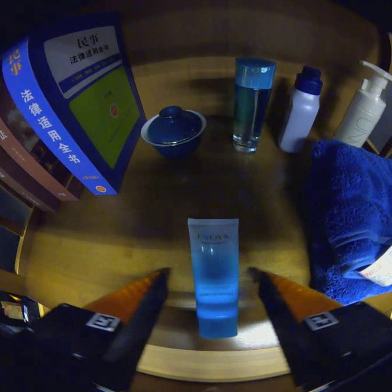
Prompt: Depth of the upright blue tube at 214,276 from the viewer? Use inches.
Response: It's 5.5 in away.

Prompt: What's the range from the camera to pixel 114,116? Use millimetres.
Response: Looks like 208 mm.

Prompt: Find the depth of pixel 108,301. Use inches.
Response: About 3.6 in.

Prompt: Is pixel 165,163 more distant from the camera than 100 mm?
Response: Yep

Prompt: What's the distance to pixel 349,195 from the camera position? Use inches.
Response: Roughly 4.2 in.

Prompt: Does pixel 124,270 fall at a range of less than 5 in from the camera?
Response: Nope

